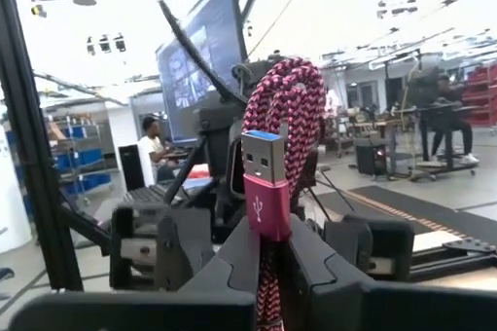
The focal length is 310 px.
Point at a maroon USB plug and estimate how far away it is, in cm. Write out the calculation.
Position in the image: (263, 144)
Edge pixels: (261, 131), (271, 239)
Size in pixels = √((271 - 261)² + (239 - 131)²) = 108 px
Actual size ≈ 3.1 cm
Depth = focal length × actual size / size in pixels = 310 × 3.1 / 108 = 8.9 cm
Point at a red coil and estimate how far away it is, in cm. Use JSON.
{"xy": [287, 97], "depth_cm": 9.8}
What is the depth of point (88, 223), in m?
0.491
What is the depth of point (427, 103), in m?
4.668
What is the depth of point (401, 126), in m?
4.847
